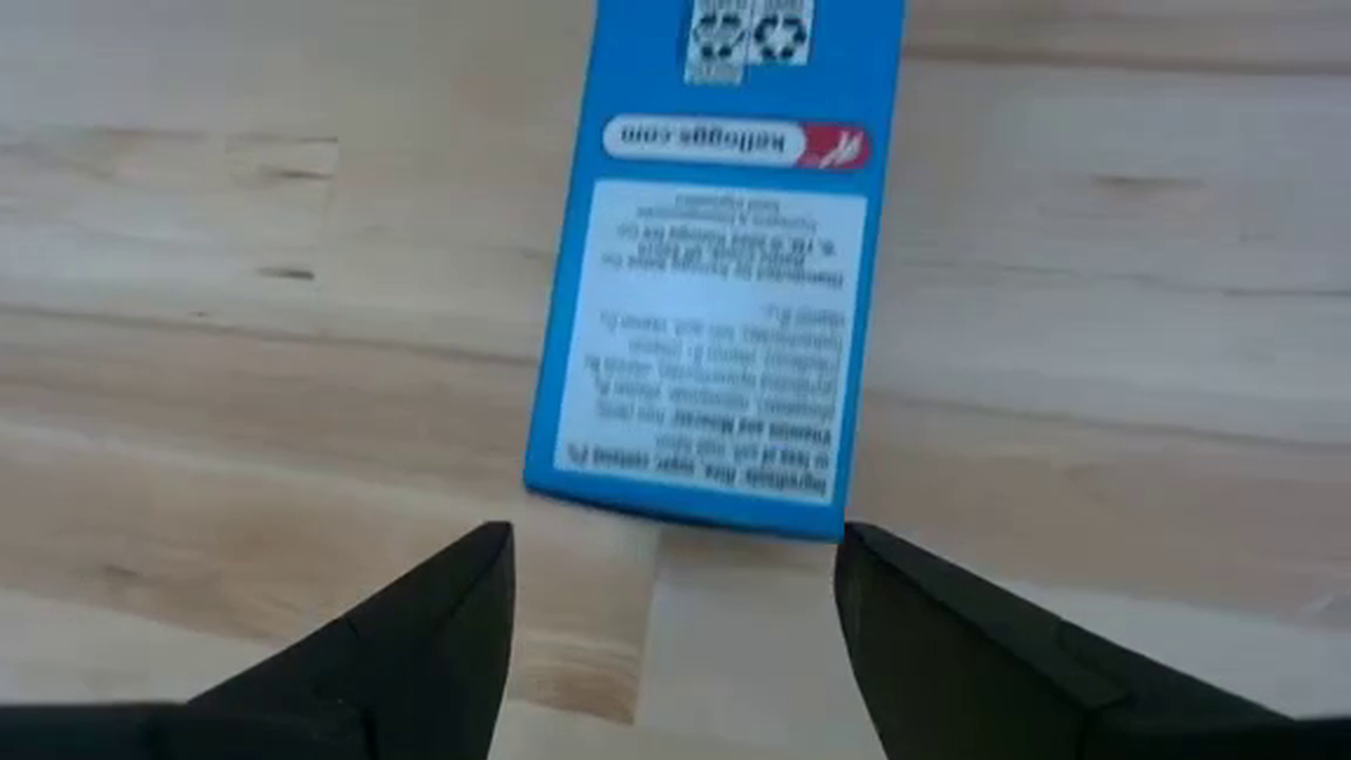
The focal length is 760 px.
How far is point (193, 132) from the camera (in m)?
0.21
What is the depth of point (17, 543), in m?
0.21
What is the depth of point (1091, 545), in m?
0.16
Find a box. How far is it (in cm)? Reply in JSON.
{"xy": [718, 249], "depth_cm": 10.5}
